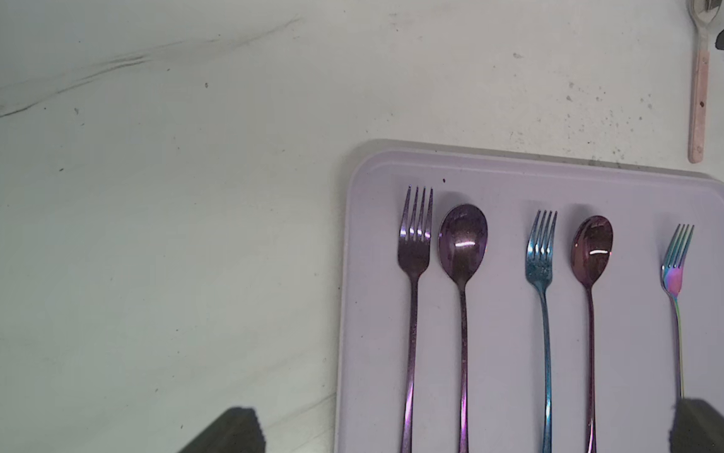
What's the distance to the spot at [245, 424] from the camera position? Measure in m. approximately 0.106 m
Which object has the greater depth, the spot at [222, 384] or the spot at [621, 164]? the spot at [621, 164]
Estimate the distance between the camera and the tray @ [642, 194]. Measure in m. approximately 0.352 m
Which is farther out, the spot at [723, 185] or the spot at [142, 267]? the spot at [723, 185]
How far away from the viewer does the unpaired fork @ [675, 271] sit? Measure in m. approximately 0.346 m
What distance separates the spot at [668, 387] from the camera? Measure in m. approximately 0.342 m
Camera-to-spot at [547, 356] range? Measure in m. approximately 0.321 m
